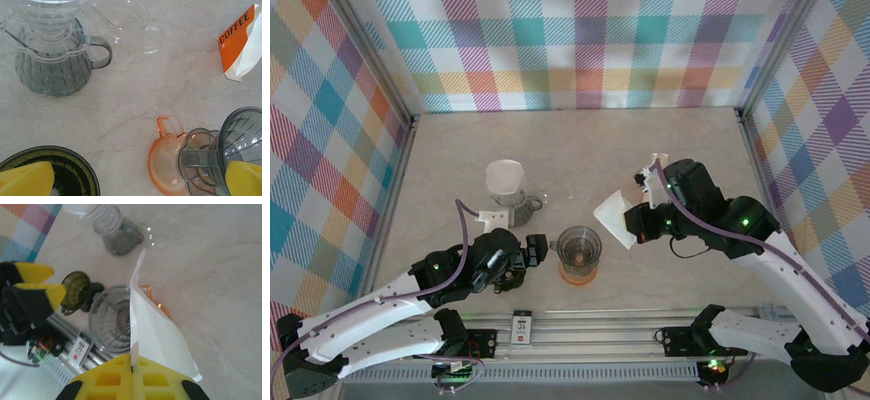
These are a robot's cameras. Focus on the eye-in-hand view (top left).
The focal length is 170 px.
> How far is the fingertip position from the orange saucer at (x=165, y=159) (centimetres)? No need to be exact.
21 centimetres.
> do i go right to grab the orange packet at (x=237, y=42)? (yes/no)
Yes.
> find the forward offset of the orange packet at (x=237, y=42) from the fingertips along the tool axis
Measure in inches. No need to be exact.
14 inches.
